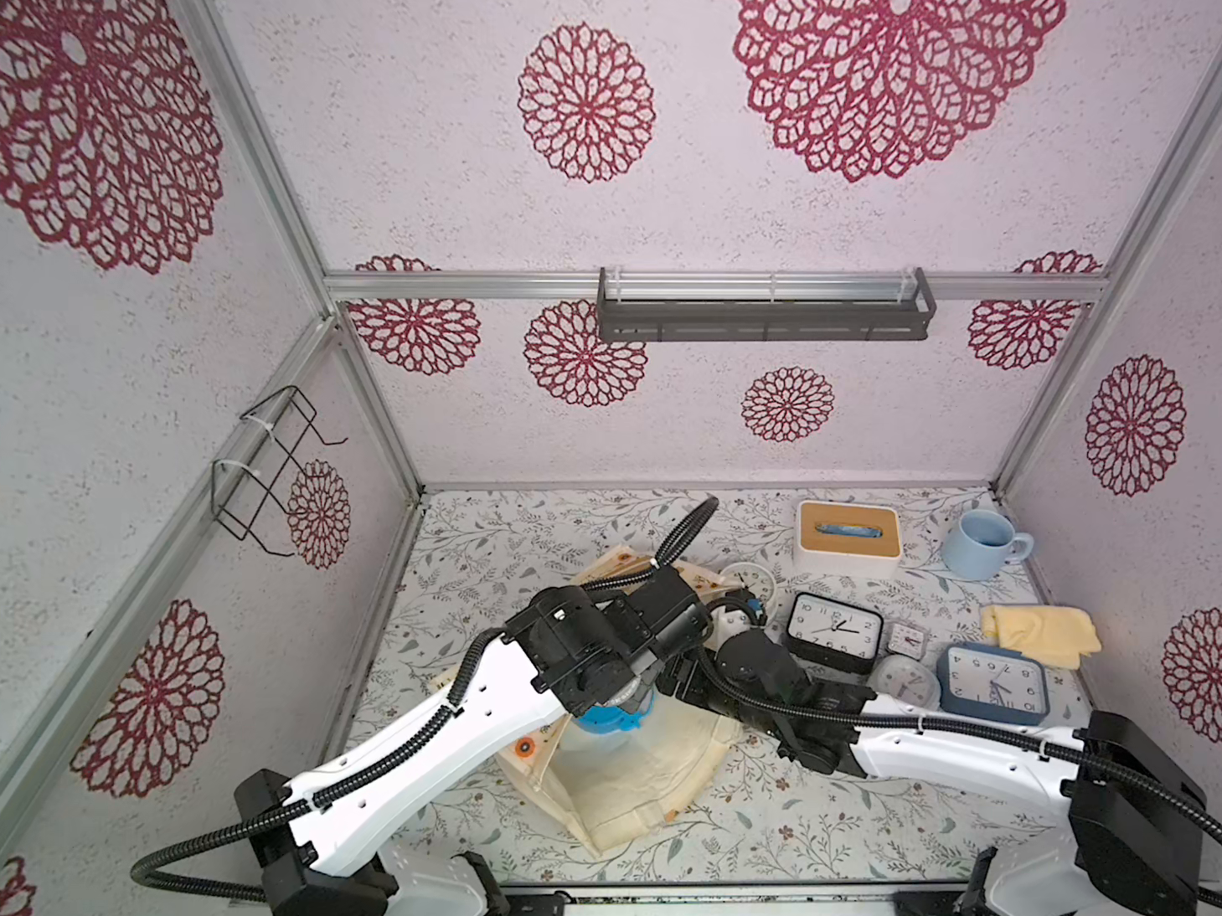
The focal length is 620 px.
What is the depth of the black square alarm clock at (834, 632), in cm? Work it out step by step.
Endpoints: (787, 616), (880, 647)
Physical size ≈ 15.1 cm
Size in the image = sqrt((880 - 787)^2 + (647 - 616)^2) = 98 px
Distance from the camera = focal length * physical size / size in the image = 620 * 15.1 / 98 = 95.5 cm
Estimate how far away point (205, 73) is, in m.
0.722
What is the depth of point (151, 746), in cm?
66.0
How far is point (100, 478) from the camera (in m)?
0.599
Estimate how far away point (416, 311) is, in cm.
98.6
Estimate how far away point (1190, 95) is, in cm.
77.2
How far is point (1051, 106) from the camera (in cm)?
78.5
